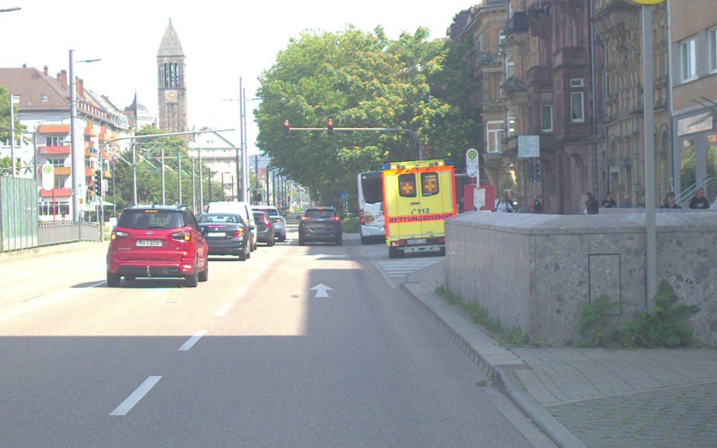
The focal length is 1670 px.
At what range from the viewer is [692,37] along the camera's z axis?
6169 centimetres

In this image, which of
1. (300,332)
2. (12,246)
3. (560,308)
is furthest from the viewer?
(12,246)

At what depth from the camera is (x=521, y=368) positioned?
48.5 ft

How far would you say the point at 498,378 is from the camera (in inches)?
593

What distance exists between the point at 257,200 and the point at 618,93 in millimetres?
25124

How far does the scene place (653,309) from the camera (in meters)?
17.0

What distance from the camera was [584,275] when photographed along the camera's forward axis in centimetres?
1696

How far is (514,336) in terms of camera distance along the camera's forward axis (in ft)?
59.6

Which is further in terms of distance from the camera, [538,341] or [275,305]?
[275,305]

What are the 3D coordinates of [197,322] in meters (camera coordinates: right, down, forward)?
(-2.19, 1.32, 22.66)

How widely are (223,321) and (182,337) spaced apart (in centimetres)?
287

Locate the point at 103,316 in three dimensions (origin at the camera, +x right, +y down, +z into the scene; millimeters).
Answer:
(-3632, 1312, 23665)

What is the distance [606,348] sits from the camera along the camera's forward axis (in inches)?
660

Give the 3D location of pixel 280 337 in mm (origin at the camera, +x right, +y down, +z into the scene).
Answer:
(-944, 1366, 20279)

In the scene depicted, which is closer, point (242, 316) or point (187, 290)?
point (242, 316)

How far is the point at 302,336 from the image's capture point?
66.3 ft

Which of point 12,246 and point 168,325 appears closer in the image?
point 168,325

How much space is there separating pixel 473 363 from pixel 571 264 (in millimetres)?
1444

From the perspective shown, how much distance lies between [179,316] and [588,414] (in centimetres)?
1236

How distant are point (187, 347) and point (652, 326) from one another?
513 centimetres

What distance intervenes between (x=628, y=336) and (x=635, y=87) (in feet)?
191

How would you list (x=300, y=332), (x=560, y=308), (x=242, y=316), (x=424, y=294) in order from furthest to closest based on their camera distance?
(x=424, y=294) → (x=242, y=316) → (x=300, y=332) → (x=560, y=308)

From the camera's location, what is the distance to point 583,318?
667 inches
